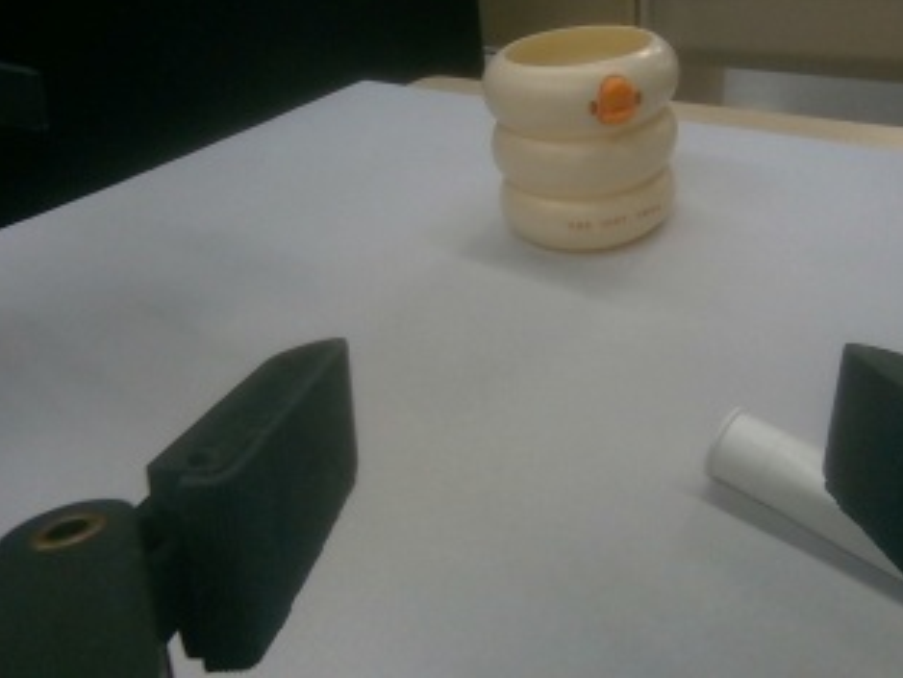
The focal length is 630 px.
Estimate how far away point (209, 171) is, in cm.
51.5
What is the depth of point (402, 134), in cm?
53.5
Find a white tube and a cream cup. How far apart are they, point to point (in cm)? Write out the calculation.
White tube: at (760, 460), depth ≈ 20.2 cm
Cream cup: at (581, 79), depth ≈ 29.4 cm
Difference across the image ≈ 16.8 cm
Depth difference = 29.4 - 20.2 = 9.2 cm
Straight-line distance = sqrt(difference across the image^2 + depth difference^2) = sqrt(16.8^2 + 9.2^2) = 19.2 cm
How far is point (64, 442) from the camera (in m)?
0.272
